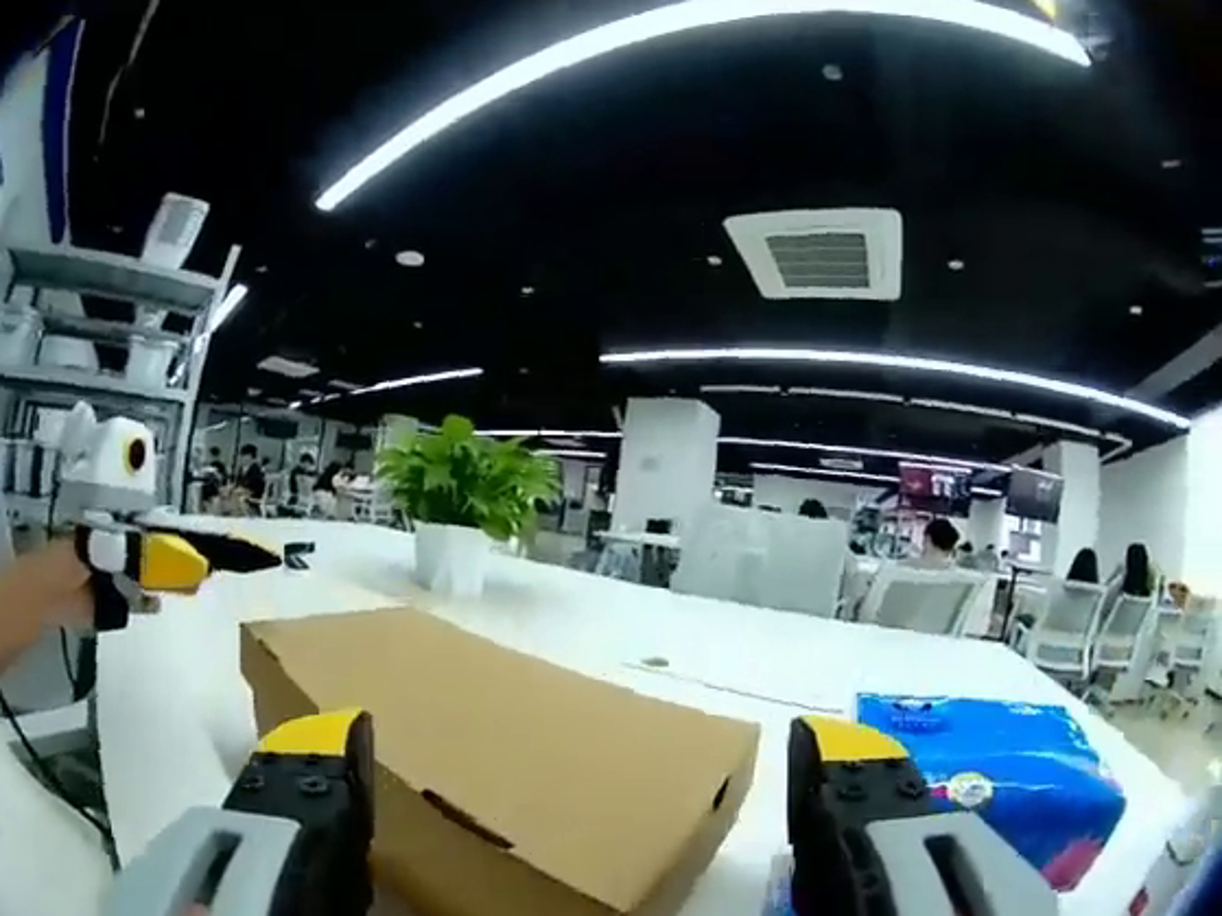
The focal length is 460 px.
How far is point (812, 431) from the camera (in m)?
5.03
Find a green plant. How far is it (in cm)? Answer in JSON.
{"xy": [453, 477], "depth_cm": 80.7}
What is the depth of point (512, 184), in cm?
212.4
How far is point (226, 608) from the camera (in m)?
0.48
